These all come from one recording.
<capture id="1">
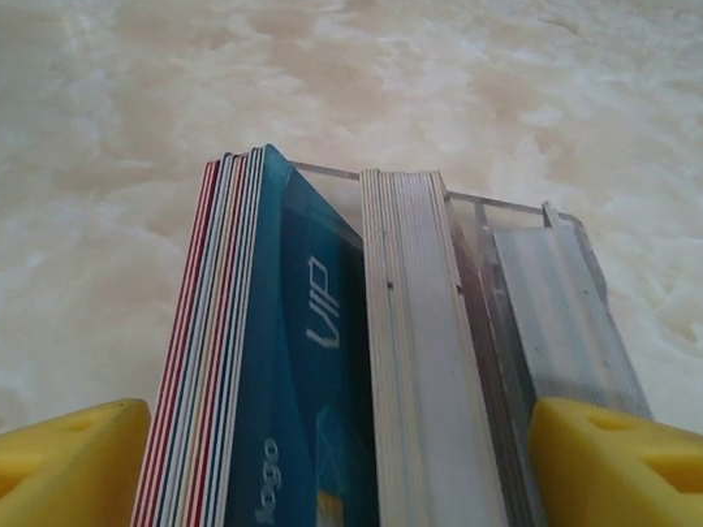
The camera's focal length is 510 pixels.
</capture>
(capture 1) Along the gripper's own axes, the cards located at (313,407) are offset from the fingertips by 0.6 cm to the left, 0.1 cm up and 0.3 cm forward.
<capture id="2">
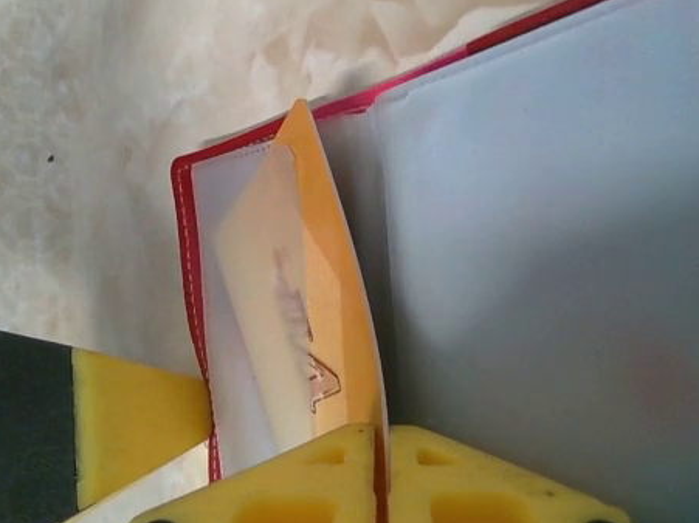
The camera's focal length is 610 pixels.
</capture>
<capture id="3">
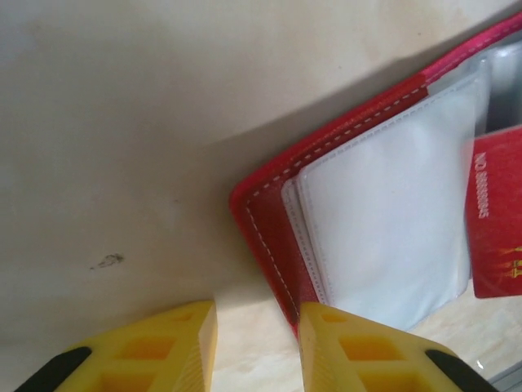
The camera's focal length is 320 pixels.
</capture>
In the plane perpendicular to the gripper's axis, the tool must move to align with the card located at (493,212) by 7.6 cm to the right and 2.3 cm up.
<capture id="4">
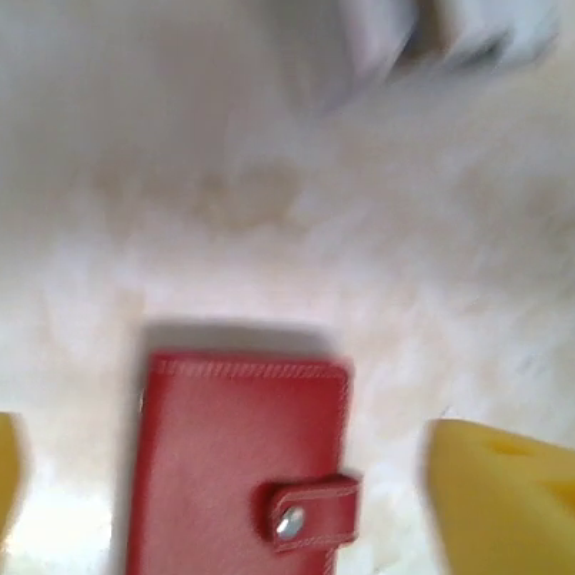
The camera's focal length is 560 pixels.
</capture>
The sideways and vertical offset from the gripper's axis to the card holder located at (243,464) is 0.7 cm to the right and 7.3 cm down.
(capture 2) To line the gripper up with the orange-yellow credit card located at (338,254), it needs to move 0.8 cm to the left.
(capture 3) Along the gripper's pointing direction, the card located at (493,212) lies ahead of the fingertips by 2.1 cm.
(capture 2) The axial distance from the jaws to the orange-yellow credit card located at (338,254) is 2.6 cm.
